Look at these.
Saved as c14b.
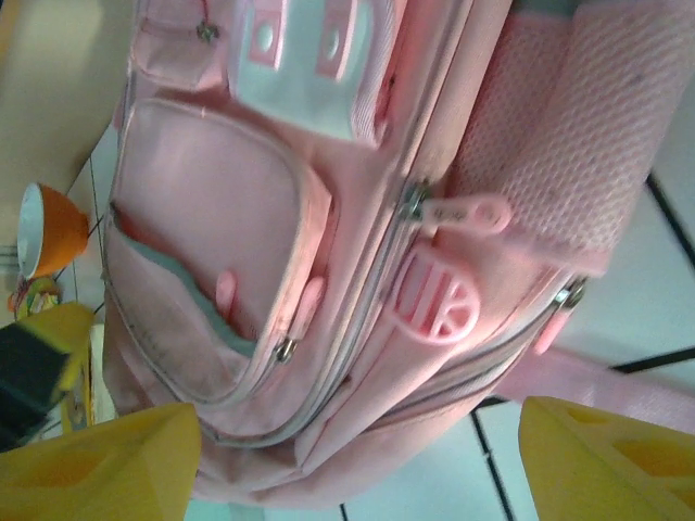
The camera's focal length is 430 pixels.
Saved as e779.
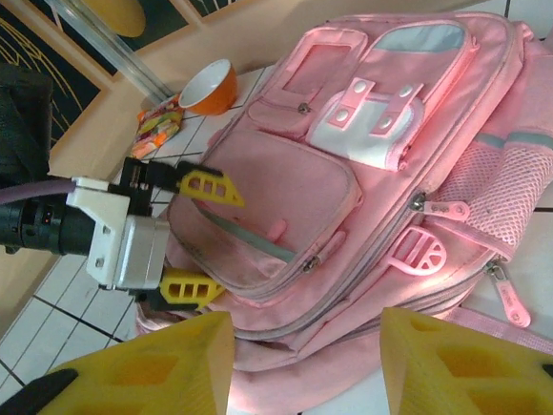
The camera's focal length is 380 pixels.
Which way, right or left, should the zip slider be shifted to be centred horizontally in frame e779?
left
